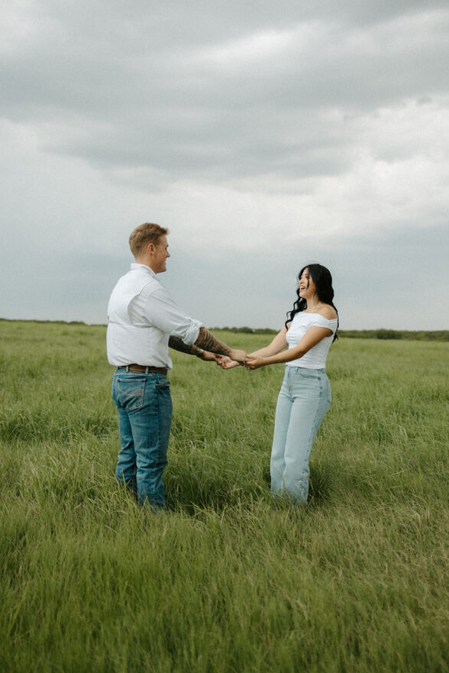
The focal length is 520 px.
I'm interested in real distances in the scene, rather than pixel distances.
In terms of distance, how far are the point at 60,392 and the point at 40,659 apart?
22.7 ft

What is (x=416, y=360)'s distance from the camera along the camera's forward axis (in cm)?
2071

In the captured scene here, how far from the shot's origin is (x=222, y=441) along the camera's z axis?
20.8 feet

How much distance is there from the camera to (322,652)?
2.69m

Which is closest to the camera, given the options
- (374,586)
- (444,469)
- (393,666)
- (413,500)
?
(393,666)

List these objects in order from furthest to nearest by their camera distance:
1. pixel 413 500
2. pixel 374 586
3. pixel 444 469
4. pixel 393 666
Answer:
1. pixel 444 469
2. pixel 413 500
3. pixel 374 586
4. pixel 393 666

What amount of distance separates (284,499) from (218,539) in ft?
3.31

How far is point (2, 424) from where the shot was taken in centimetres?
717

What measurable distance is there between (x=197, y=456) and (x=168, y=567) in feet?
7.25

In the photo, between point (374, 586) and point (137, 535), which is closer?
point (374, 586)

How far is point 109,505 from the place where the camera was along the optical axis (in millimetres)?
4278

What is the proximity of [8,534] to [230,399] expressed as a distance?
5.43m

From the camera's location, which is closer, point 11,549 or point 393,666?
point 393,666

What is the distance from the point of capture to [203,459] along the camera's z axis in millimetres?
5370

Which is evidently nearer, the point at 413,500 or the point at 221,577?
the point at 221,577

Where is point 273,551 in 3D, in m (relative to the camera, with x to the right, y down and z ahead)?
(0.33, 1.47, 3.56)

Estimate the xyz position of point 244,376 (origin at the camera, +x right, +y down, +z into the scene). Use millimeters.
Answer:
(477, 960, 12244)

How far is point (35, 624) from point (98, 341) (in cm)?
2105

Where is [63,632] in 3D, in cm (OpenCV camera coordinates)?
(-87, 161, 283)

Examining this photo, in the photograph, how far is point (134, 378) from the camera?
4197mm

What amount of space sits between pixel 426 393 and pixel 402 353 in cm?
1464

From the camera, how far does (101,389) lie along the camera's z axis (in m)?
9.41

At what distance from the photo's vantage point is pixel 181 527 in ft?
12.5
